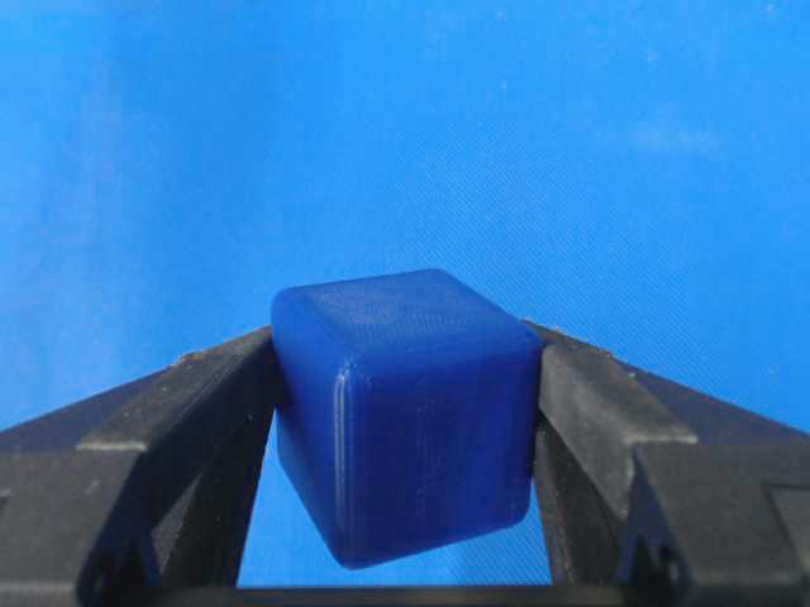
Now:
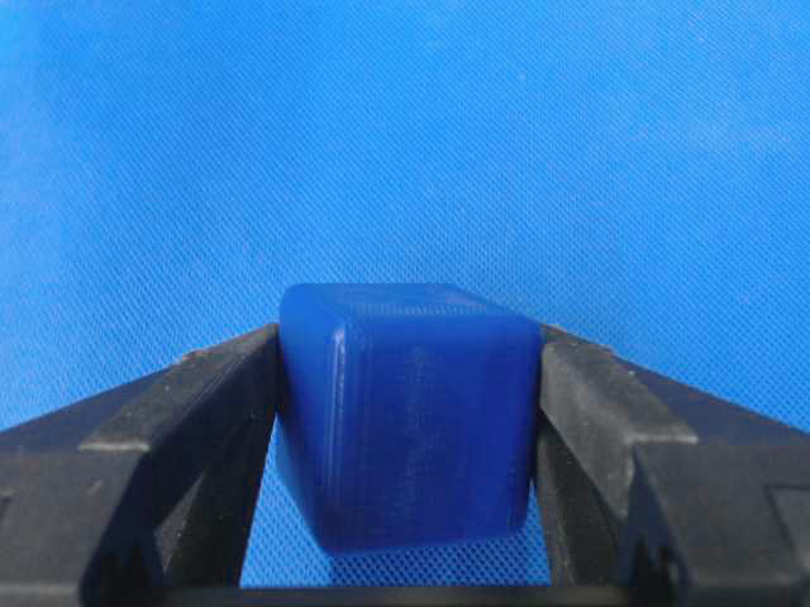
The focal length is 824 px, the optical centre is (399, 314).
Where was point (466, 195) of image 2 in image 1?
[467, 193]
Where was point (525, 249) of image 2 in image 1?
[512, 237]
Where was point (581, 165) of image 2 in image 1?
[558, 173]
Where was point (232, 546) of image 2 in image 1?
on the gripper
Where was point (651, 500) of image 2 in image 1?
on the gripper
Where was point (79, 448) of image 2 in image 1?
on the gripper
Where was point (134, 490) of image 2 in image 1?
on the gripper
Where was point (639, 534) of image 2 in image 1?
on the gripper
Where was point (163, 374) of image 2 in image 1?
on the gripper
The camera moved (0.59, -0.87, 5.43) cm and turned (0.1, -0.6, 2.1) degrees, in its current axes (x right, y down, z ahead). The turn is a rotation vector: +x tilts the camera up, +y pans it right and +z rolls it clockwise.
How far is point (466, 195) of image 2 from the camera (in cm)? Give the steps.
In image 1: (467, 193)
Lens distortion: small
Corrected for the turn = (467, 193) rotated by (-0.1, 0.6, -2.1) degrees = (471, 192)
Shift in x = 471 − 466 = 5 px, too small to triangulate
Depth ≈ 19.8 cm
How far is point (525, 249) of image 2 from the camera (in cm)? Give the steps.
In image 1: (512, 237)
Lens distortion: small
Corrected for the turn = (512, 237) rotated by (-0.1, 0.6, -2.1) degrees = (518, 234)
Shift in y = 234 − 249 = -15 px
Pixels from centre = 234 − 314 = -80 px
Depth = (focal length × move down − pixels from centre × move ahead) / shift = (824 × (-0.87) − (-80) × 5.43) / (-15) = (-716.88 − (-434.4)) / (-15) = -282.48 / (-15) = 18.8 cm
